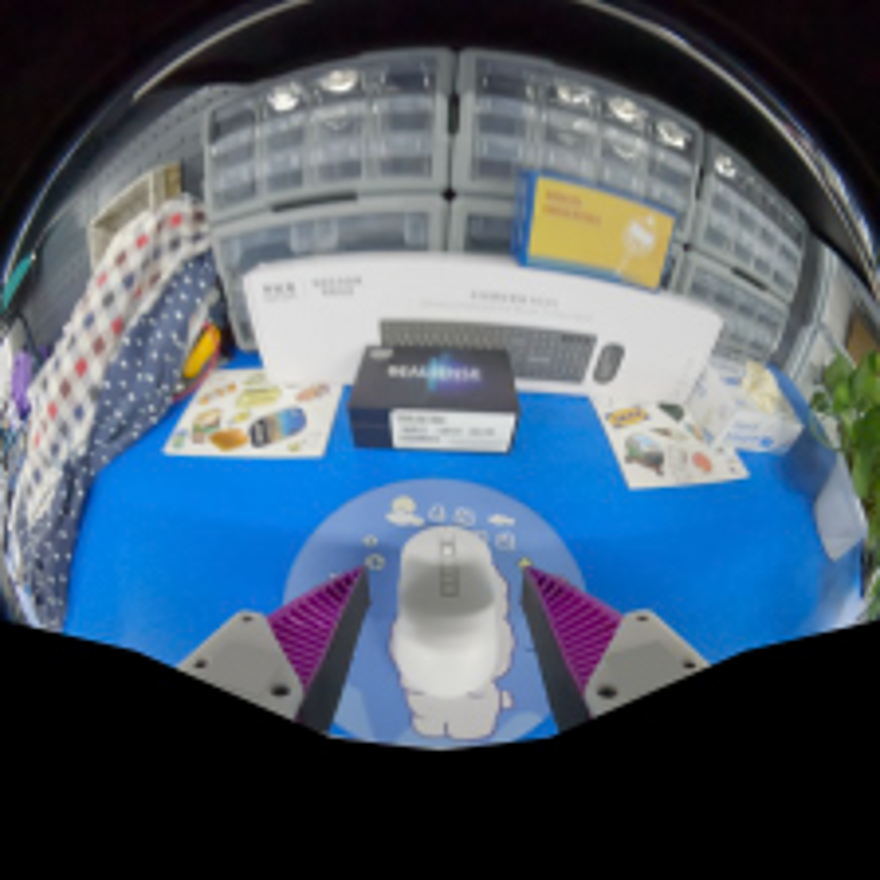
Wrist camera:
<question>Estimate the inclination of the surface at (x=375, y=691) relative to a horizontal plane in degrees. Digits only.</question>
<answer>1</answer>
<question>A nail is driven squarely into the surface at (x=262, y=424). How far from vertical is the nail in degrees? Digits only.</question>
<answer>1</answer>
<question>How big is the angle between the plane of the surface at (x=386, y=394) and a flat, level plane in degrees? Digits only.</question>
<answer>2</answer>
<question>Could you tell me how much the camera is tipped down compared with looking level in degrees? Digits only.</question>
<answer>47</answer>
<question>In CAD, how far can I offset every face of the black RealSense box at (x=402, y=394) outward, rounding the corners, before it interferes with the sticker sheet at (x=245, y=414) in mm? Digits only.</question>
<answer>31</answer>
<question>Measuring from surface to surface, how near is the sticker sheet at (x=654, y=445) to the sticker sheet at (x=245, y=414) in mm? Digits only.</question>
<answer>282</answer>
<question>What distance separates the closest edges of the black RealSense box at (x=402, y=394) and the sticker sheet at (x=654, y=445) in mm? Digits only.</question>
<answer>112</answer>
